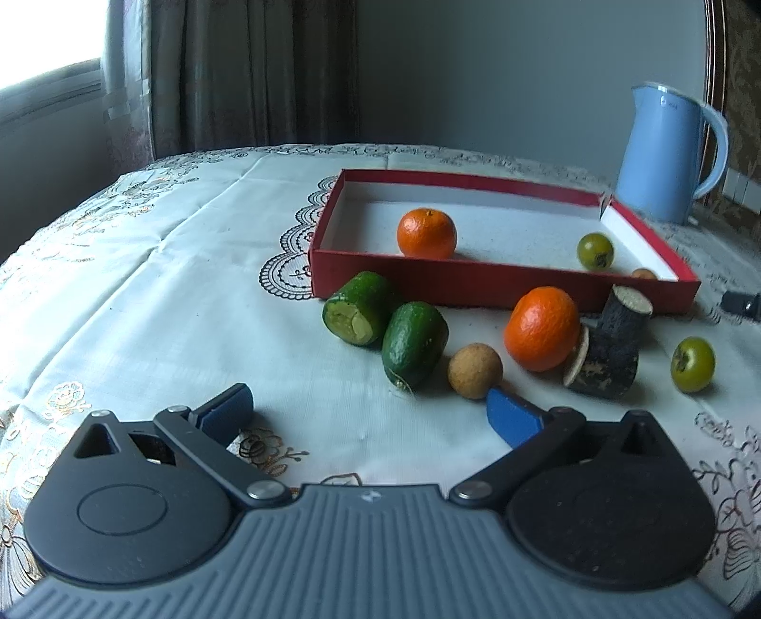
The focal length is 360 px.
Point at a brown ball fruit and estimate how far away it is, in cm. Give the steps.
Pixel: (474, 370)
Edges: (454, 391), (495, 350)
Size in the image = sqrt((495 - 454)^2 + (391 - 350)^2) = 58 px
Actual size: about 2.6 cm
Distance = focal length * actual size / size in the image = 360 * 2.6 / 58 = 16.1 cm
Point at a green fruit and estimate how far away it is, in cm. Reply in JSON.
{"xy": [595, 250], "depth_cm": 24.9}
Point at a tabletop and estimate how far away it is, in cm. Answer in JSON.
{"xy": [167, 285], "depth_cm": 22.7}
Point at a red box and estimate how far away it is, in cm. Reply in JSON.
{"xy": [499, 285], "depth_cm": 20.2}
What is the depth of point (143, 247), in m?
0.276
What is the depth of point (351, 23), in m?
1.007
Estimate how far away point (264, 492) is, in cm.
6.0
